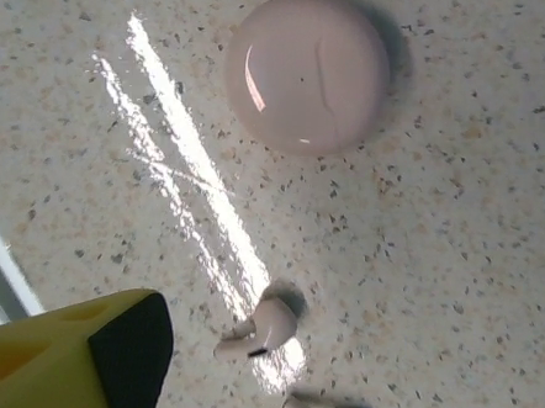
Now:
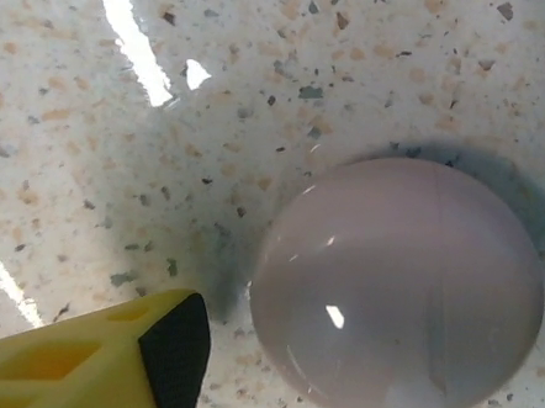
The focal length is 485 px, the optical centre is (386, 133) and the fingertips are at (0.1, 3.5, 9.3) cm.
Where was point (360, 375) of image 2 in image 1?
[285, 111]
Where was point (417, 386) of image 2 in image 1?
[318, 112]
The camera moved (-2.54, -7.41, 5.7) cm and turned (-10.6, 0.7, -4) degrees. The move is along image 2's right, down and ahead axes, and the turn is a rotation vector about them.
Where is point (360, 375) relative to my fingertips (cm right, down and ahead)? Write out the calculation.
In image 1: (285, 111)
Lens distortion: small
With the camera's turn undone = (285, 111) rotated by (10.6, -0.7, 4) degrees = (281, 12)
Shift in y = 12 − 375 = -363 px
Pixels from centre = 12 − 133 = -121 px
Depth = (focal length × move down − pixels from centre × move ahead) / shift = (485 × (-7.41) − (-121) × 5.7) / (-363) = (-3593.85 − (-689.7)) / (-363) = -2904.15 / (-363) = 8.0 cm
Right of the camera = (x − centre x) × depth / focal length = (360 − 386) × 8.0 / 485 = -0.4 cm
Down from the camera = (y − centre y) × depth / focal length = (375 − 133) × 8.0 / 485 = 4.0 cm
From the fingertips = (right, down, depth) − fingertips = (-0.4, 4.0, 8.0) − (0.1, 3.5, 9.3) = (-0.5, 0.5, -1.3) cm
Between the fingers? yes
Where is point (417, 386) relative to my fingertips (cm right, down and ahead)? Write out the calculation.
In image 1: (318, 112)
Lens distortion: small
With the camera's turn undone = (318, 112) rotated by (10.6, -0.7, 4) degrees = (315, 15)
Shift in y = 15 − 386 = -371 px
Pixels from centre = 15 − 133 = -118 px
Depth = (focal length × move down − pixels from centre × move ahead) / shift = (485 × (-7.41) − (-118) × 5.7) / (-371) = (-3593.85 − (-672.6)) / (-371) = -2921.25 / (-371) = 7.9 cm
Right of the camera = (x − centre x) × depth / focal length = (417 − 386) × 7.9 / 485 = 0.5 cm
Down from the camera = (y − centre y) × depth / focal length = (386 − 133) × 7.9 / 485 = 4.1 cm
From the fingertips = (right, down, depth) − fingertips = (0.5, 4.1, 7.9) − (0.1, 3.5, 9.3) = (0.4, 0.6, -1.4) cm
Between the fingers? yes
